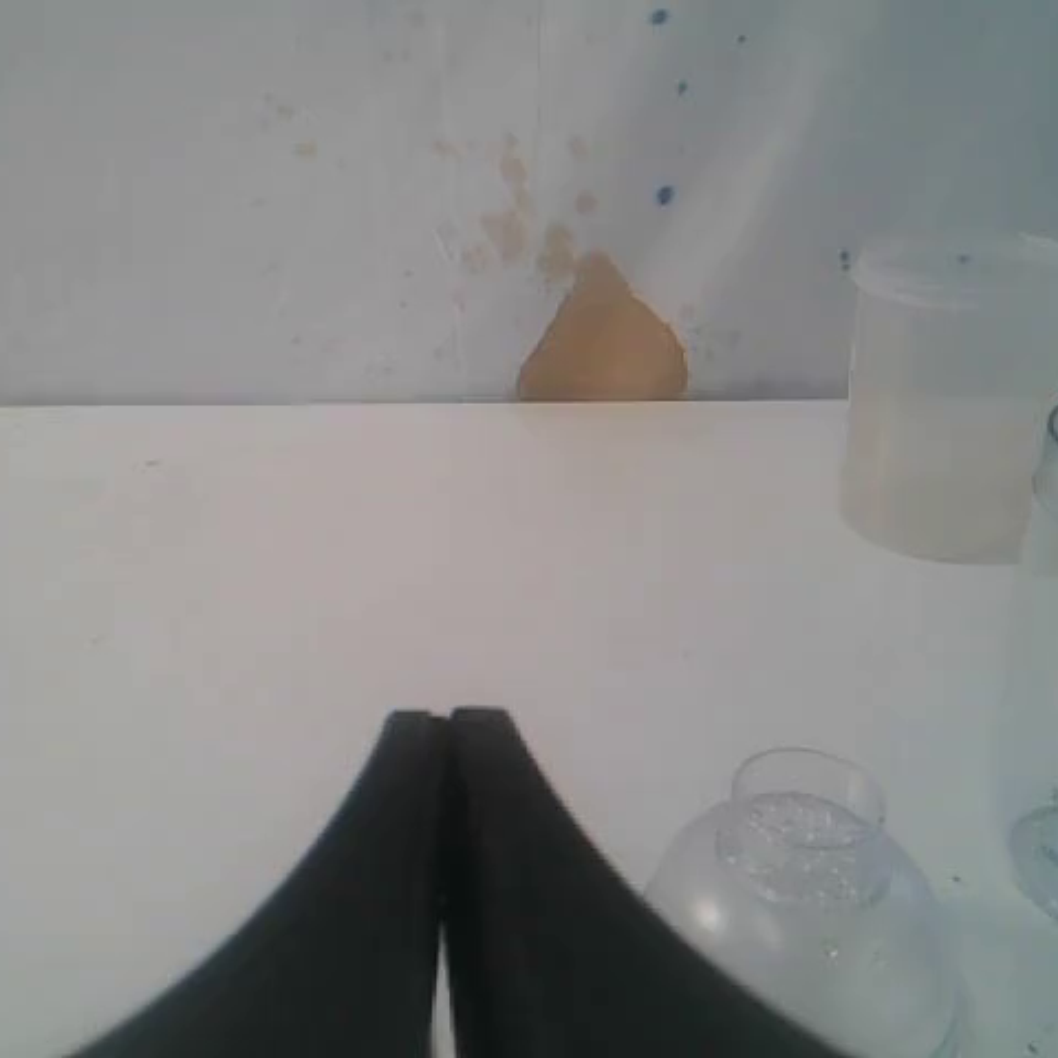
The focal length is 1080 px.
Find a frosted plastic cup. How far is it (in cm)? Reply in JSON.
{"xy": [964, 329], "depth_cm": 46.9}
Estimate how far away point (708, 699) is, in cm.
43.4
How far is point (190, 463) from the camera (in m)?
0.651
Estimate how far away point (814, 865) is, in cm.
28.0
